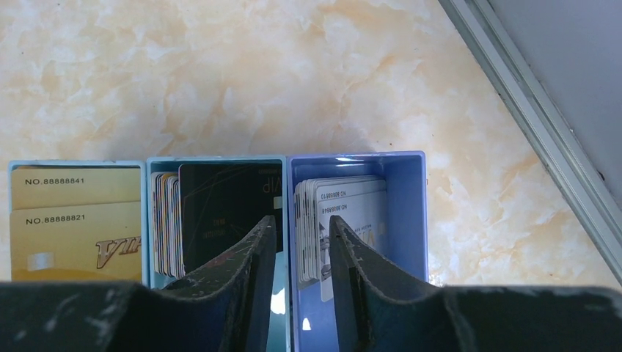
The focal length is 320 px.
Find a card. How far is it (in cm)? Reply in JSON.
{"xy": [46, 187], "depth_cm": 16.9}
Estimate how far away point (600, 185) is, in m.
0.244
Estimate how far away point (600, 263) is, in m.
0.247
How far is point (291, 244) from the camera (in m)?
0.173
